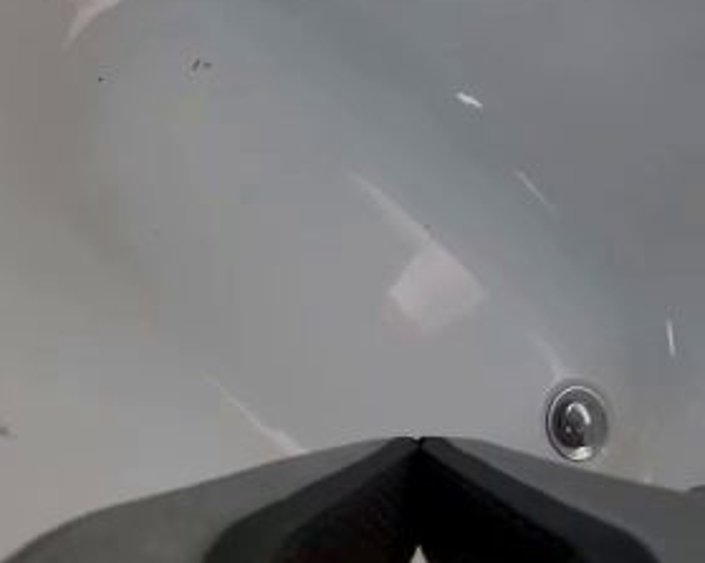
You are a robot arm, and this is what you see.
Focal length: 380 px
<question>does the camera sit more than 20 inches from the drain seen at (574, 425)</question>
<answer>no</answer>
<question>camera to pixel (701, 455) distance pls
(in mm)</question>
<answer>260 millimeters</answer>
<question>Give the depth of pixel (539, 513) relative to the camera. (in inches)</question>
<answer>2.4 inches</answer>
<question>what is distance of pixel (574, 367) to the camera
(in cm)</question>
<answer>31.2 centimeters</answer>
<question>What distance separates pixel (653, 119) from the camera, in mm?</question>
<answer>266 millimeters</answer>
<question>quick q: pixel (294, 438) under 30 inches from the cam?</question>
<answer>yes</answer>
